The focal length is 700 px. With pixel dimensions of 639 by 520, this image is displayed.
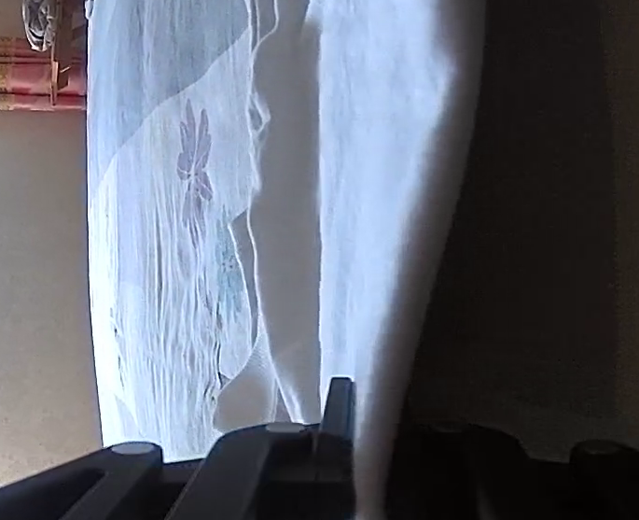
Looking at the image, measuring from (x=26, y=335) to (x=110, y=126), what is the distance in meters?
1.744

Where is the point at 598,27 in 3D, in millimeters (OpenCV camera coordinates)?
(59, -49, 134)

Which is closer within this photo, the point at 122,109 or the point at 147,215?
the point at 147,215

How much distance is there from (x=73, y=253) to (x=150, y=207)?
1978mm

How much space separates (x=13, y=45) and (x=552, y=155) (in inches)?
98.21

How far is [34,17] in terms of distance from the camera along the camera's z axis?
1801 millimetres

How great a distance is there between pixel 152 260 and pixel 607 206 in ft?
1.763

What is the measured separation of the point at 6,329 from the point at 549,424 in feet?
8.370

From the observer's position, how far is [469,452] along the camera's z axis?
9.5 centimetres

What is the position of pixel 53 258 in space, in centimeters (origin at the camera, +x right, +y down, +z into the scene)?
(-98.2, -0.1, 243.9)

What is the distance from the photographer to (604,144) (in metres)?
0.136

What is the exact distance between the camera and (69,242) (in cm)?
245.4

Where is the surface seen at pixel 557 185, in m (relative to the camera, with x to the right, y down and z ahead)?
(0.053, -0.017, 0.149)

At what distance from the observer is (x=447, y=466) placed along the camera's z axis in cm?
10.0

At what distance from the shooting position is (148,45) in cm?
63.5

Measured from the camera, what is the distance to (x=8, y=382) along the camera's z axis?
238.8 centimetres

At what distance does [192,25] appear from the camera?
18.02 inches

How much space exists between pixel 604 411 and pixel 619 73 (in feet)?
0.234

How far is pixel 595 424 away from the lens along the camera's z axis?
5.47 inches
